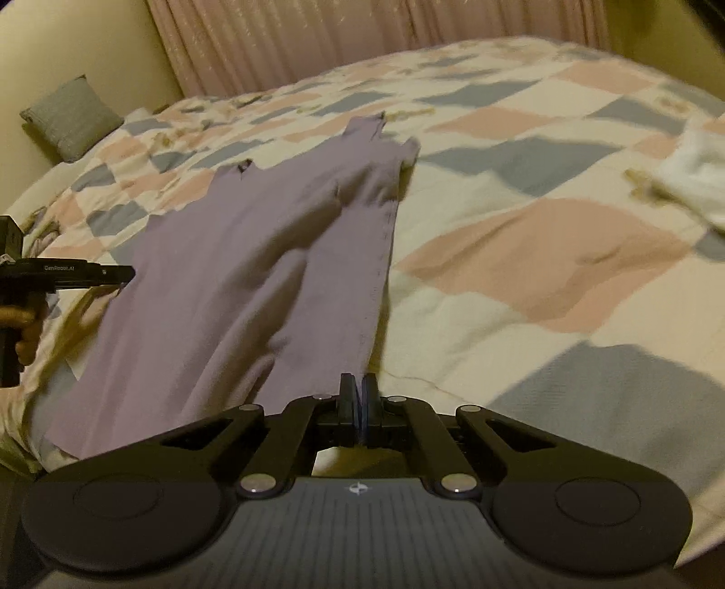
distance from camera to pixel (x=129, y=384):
22.1 cm
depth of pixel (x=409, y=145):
31.0 cm
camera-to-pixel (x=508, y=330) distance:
16.7 cm
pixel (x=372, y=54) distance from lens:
150.3 cm
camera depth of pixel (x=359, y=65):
104.7 cm
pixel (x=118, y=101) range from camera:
120.5 cm
